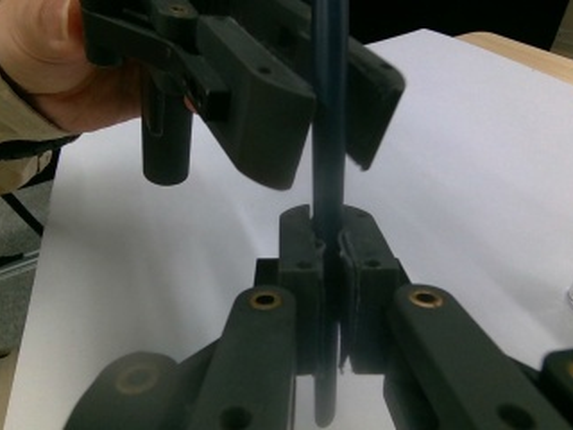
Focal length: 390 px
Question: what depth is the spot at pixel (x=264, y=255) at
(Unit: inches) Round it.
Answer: approx. 10 in

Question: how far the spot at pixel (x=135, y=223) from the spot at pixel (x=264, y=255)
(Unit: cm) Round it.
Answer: approx. 12 cm

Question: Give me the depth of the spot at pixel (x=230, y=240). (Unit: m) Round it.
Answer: approx. 0.28 m

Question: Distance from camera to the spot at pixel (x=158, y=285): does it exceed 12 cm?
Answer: yes

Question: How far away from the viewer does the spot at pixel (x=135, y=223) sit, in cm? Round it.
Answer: approx. 31 cm

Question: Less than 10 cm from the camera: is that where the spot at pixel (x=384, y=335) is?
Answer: yes

